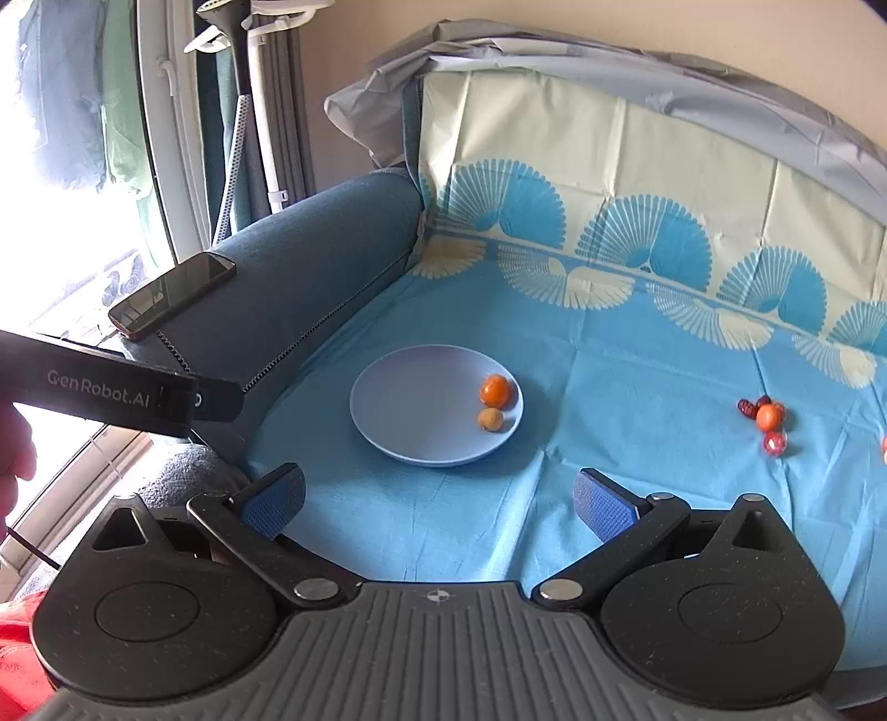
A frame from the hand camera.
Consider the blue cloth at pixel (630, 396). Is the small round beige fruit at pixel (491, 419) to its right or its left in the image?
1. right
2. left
2.
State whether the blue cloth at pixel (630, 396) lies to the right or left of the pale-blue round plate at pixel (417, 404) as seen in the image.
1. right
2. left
1.
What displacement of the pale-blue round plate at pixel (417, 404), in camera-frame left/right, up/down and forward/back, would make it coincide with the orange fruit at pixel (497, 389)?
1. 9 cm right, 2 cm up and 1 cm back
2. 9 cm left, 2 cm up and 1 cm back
1.
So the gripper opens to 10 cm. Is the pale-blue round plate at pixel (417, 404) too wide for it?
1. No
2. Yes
2.
